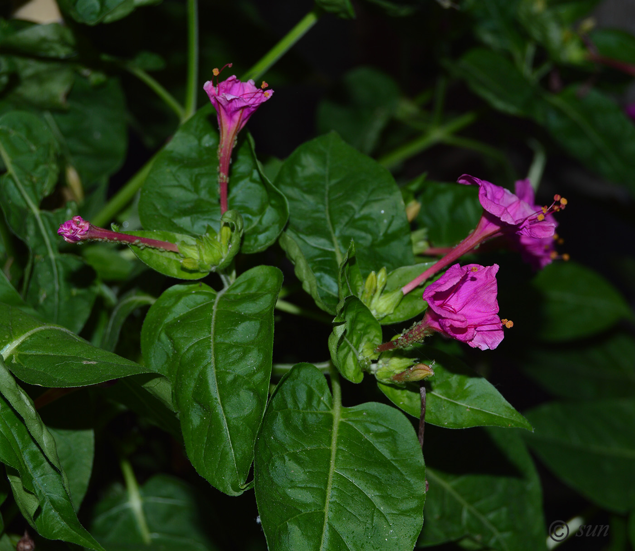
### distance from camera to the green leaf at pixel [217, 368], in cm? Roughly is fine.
24 cm.

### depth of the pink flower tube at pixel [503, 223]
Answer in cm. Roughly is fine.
26 cm.

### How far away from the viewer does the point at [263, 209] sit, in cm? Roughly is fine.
27 cm.

